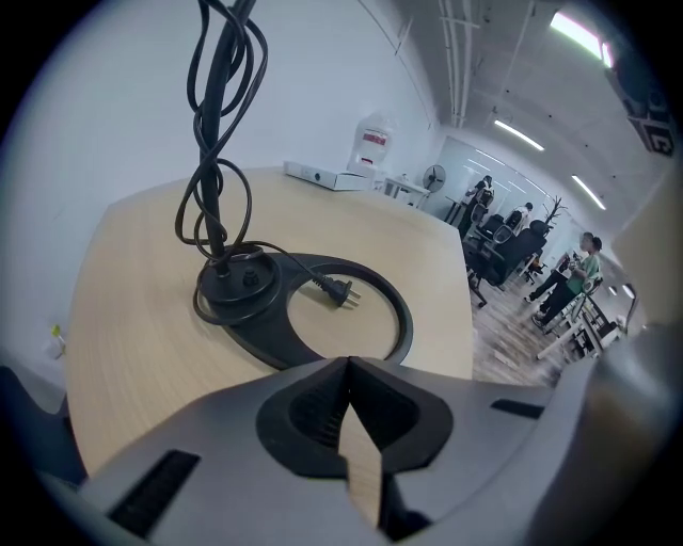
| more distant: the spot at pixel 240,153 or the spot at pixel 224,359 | spot at pixel 240,153 |
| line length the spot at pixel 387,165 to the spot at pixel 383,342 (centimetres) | 237.6 |
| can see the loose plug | Yes. |
